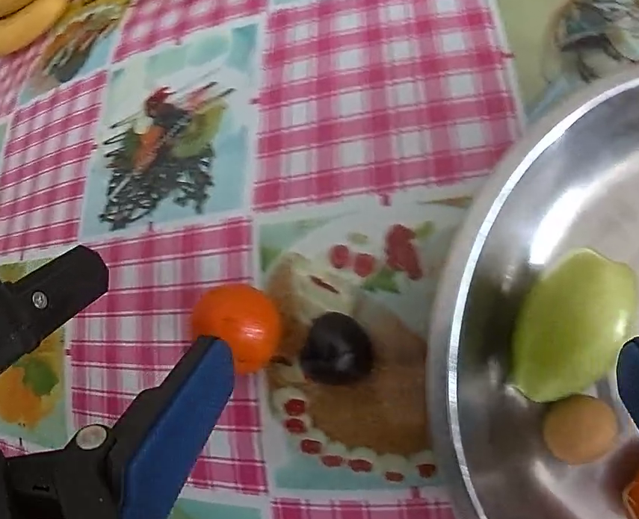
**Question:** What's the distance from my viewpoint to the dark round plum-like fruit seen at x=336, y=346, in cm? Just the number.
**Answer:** 16.3

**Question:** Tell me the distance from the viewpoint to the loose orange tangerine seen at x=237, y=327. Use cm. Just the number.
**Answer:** 16.5

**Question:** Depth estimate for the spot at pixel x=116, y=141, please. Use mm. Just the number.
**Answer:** 258

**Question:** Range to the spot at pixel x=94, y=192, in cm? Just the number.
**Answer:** 25.4

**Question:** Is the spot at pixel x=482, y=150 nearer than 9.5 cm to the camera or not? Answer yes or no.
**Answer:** No.

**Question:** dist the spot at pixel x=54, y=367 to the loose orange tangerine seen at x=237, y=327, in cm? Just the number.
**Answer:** 15.4

